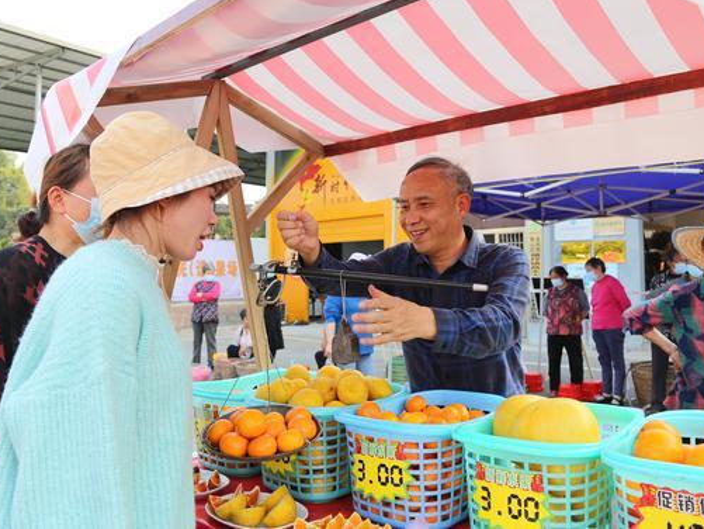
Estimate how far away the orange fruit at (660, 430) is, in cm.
140.9
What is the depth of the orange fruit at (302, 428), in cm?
170.1
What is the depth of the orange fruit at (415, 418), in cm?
162.6
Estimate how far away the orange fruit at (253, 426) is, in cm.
173.0
